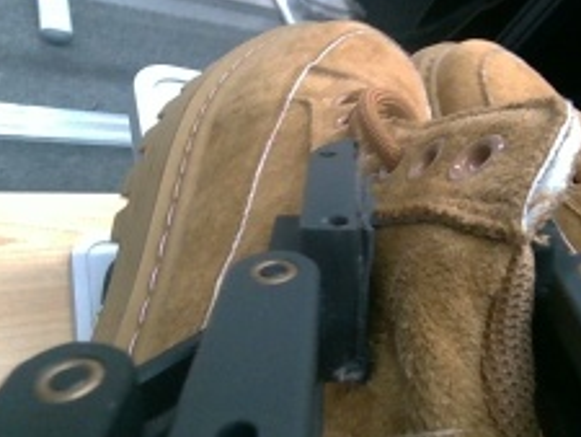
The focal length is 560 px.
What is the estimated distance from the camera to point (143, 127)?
0.27 metres

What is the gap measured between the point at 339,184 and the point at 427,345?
0.03 m

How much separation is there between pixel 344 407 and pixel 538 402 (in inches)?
1.15

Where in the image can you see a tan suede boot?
(249,182)

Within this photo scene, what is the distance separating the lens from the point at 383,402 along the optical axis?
8.2cm

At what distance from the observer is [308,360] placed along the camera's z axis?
0.06 meters

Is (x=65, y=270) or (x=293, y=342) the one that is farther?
(x=65, y=270)

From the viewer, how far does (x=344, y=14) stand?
2102 mm

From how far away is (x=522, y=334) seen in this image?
0.248ft

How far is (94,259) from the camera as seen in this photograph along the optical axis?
40.1cm

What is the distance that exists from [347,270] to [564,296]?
31 mm

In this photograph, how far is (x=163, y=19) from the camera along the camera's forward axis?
5.296 feet

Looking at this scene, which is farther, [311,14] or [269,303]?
[311,14]

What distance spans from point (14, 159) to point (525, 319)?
48.74 inches

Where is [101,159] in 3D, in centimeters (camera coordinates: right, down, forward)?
(-39.8, -12.9, 125.8)

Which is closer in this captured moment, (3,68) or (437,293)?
(437,293)

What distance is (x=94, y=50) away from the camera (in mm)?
1422

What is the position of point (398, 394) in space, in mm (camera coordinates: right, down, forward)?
(16, 25, 80)
